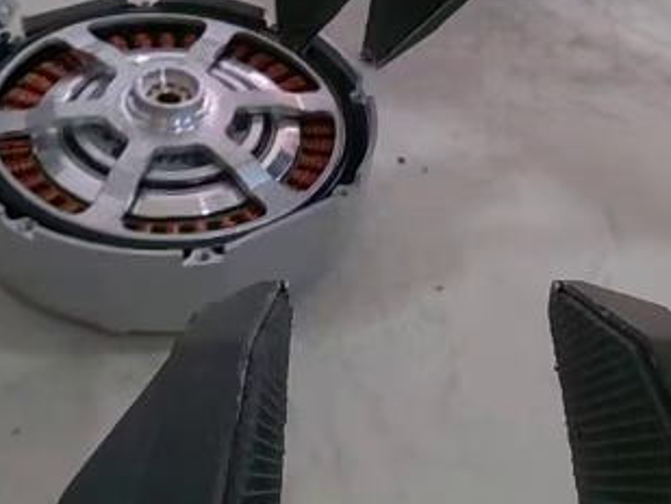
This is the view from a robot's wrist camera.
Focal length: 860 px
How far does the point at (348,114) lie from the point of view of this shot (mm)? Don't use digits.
one hundred ninety-three millimetres

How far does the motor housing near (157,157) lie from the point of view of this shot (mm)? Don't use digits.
one hundred seventy-six millimetres

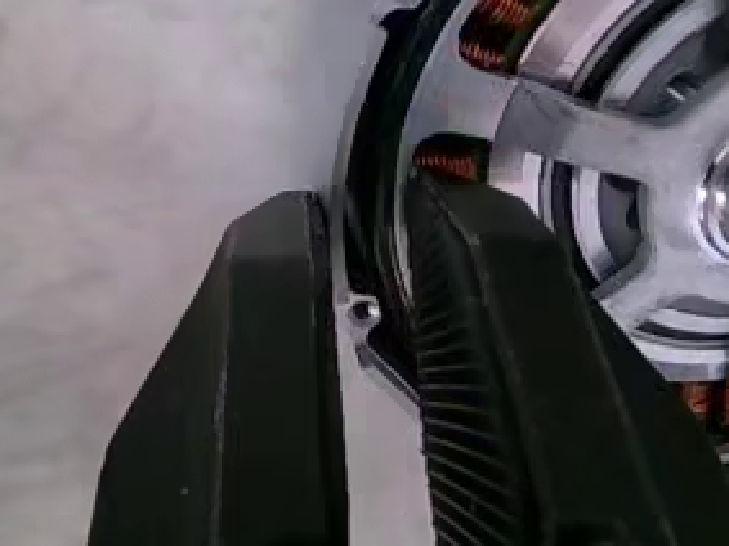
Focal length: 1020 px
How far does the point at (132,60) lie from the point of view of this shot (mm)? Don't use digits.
one hundred eighteen millimetres

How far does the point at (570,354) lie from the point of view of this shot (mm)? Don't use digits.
seventy-one millimetres

